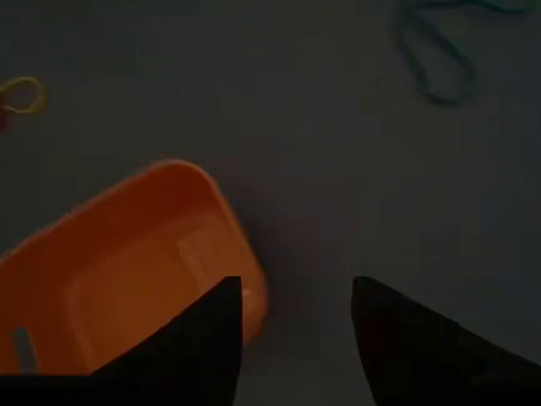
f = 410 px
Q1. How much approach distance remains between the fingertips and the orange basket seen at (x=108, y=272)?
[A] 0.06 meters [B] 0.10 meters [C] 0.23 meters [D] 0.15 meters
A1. [D]

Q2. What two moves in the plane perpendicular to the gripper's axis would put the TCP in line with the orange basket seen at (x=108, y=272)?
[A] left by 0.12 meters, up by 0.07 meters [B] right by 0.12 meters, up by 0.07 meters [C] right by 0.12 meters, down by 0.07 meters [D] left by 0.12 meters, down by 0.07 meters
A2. [D]

